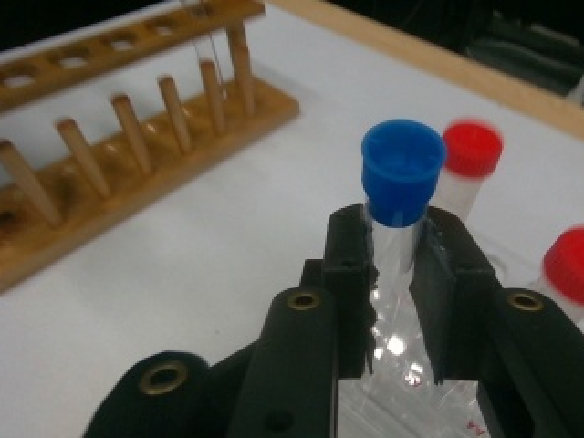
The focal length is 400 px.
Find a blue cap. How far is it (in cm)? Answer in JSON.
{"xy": [404, 172], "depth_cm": 6.3}
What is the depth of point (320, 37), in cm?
44.5
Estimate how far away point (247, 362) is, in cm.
6.8
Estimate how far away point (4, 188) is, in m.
0.251
